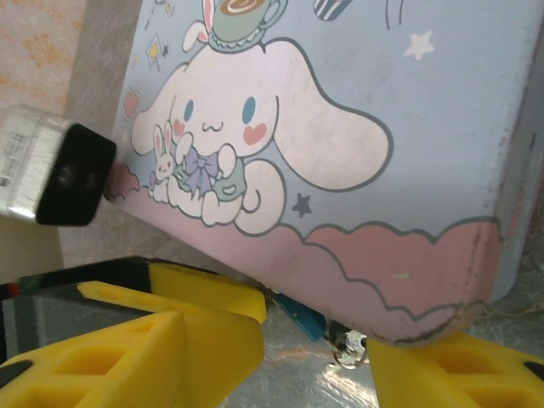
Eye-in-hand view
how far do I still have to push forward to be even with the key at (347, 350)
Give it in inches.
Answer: I'd say 1.3in.
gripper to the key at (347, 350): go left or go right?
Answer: Easy: right.
